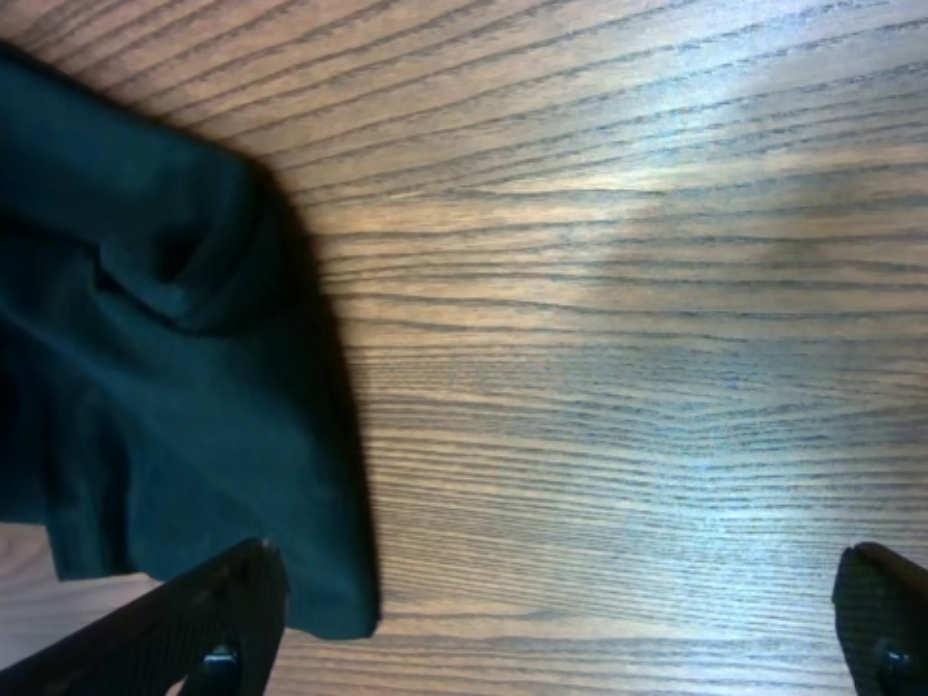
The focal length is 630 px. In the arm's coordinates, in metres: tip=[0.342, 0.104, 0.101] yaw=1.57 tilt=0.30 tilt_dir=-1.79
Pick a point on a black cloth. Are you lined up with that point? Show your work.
Black cloth: pixel (149, 406)
Where the gripper would land: (665, 337)
Gap right in the picture ~ -0.191 m
Gap up in the picture ~ -0.041 m
Picture right, in the arm's axes = (cos(yaw), sin(yaw)) = (cos(1.57), sin(1.57)) = (0.001, 1.000)
Picture up, in the arm's axes = (-sin(yaw), cos(yaw)) = (-1.000, 0.001)
Move = gap right * picture right + gap up * picture up = -0.191 * (0.001, 1.000) + (-0.041) * (-1.000, 0.001) = (0.041, -0.191) m
Target = tip + move = (0.342, 0.104) + (0.041, -0.191) = (0.383, -0.087) m
Distance to move = sqrt(0.041**2 + (-0.191)**2) = 0.195 m
Lined up (within 0.02 m)? 0.195 >= 0.02, so no
